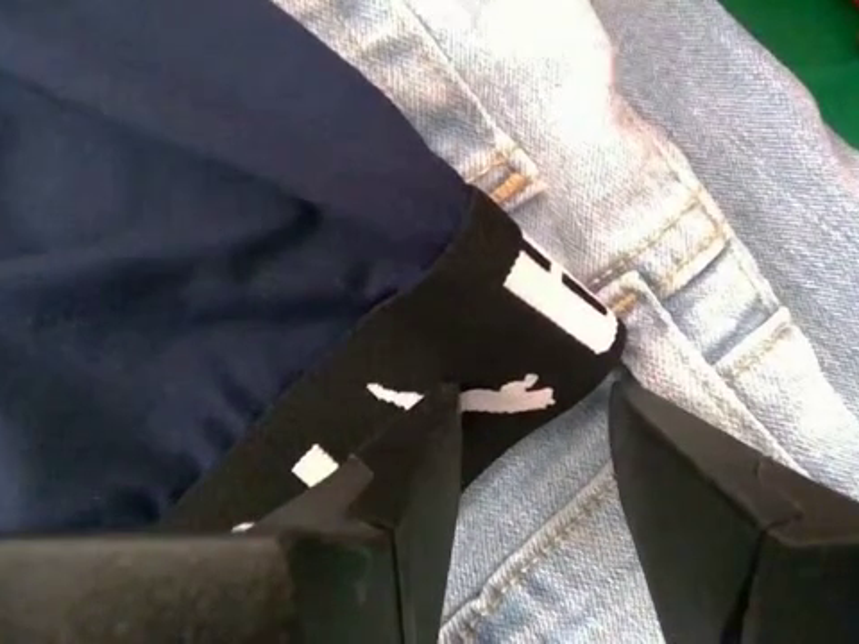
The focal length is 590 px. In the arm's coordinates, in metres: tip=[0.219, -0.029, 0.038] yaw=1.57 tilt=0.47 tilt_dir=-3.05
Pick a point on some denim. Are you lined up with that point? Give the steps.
Denim: pixel (745, 287)
Spot straight below the gripper: (530, 423)
Gap right in the picture: about 0.044 m
Gap up in the picture: about 0.027 m
Picture right, in the arm's axes = (cos(yaw), sin(yaw)) = (cos(1.57), sin(1.57)) = (0.001, 1.000)
Picture up, in the arm's axes = (-sin(yaw), cos(yaw)) = (-1.000, 0.001)
Move = gap right * picture right + gap up * picture up = 0.044 * (0.001, 1.000) + 0.027 * (-1.000, 0.001) = (-0.027, 0.044) m
Target = tip + move = (0.219, -0.029) + (-0.027, 0.044) = (0.192, 0.015) m
Distance to move = sqrt((-0.027)^2 + 0.044^2) = 0.052 m
Lined up (within 0.02 m)? 0.052 >= 0.02, so no
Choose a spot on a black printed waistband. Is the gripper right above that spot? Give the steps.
Black printed waistband: pixel (512, 340)
Spot straight below the gripper: (530, 423)
Gap right in the picture: about -0.003 m
Gap up in the picture: about 0.015 m
Picture right, in the arm's axes = (cos(yaw), sin(yaw)) = (cos(1.57), sin(1.57)) = (0.001, 1.000)
Picture up, in the arm's axes = (-sin(yaw), cos(yaw)) = (-1.000, 0.001)
Move = gap right * picture right + gap up * picture up = -0.003 * (0.001, 1.000) + 0.015 * (-1.000, 0.001) = (-0.015, -0.003) m
Target = tip + move = (0.219, -0.029) + (-0.015, -0.003) = (0.204, -0.032) m
Distance to move = sqrt((-0.015)^2 + (-0.003)^2) = 0.015 m
Lined up (within 0.02 m)? 0.015 < 0.02, so yes
